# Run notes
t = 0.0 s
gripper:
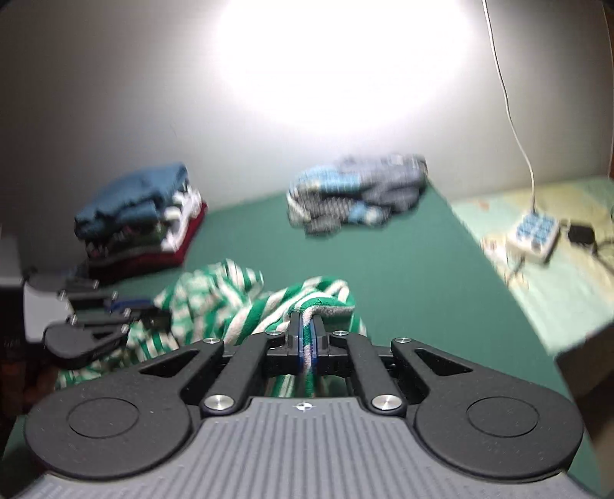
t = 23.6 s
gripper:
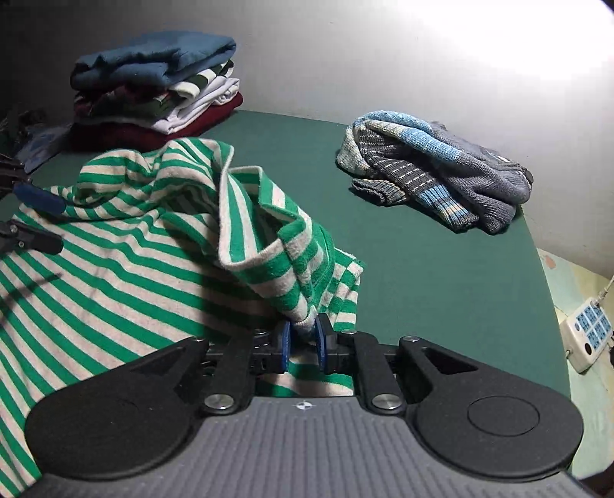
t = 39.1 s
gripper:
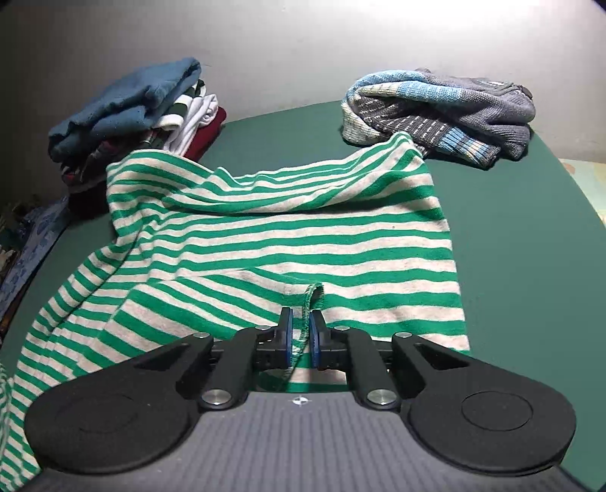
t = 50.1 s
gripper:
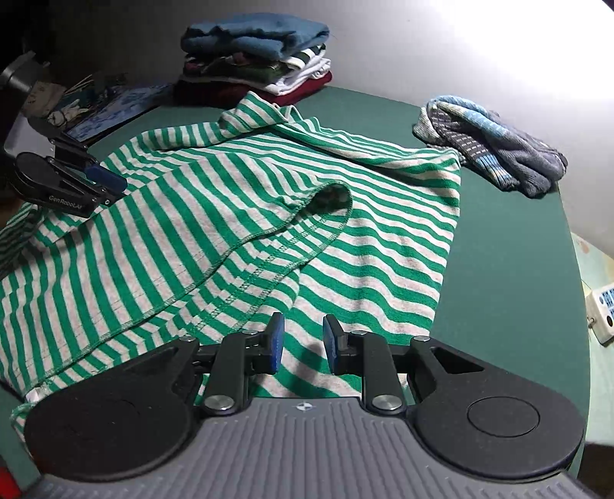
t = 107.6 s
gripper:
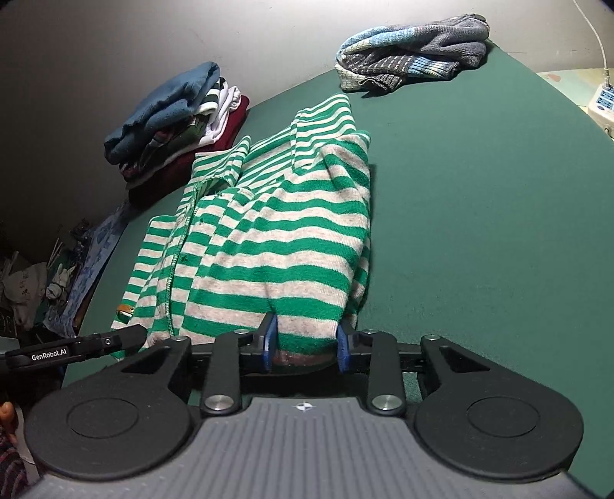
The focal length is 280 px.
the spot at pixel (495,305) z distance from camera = 13 centimeters
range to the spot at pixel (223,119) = 46 centimeters
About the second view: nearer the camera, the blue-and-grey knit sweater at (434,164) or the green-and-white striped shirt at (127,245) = the green-and-white striped shirt
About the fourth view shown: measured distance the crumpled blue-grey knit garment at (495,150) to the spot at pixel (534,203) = 9 centimeters
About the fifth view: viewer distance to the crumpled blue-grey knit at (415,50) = 30 centimeters
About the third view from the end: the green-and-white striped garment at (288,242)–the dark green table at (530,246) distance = 20 centimeters
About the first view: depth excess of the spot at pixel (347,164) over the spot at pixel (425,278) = 23 centimeters
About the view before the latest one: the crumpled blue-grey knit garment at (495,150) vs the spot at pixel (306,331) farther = the crumpled blue-grey knit garment at (495,150)
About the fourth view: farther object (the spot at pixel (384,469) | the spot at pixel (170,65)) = the spot at pixel (170,65)
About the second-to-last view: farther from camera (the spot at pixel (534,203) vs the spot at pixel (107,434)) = the spot at pixel (534,203)
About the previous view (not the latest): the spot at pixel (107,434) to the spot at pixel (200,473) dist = 2 centimeters
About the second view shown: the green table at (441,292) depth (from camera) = 21 centimeters
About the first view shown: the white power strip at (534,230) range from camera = 45 centimeters
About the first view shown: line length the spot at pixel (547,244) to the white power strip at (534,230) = 5 centimeters
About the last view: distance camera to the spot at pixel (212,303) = 16 centimeters
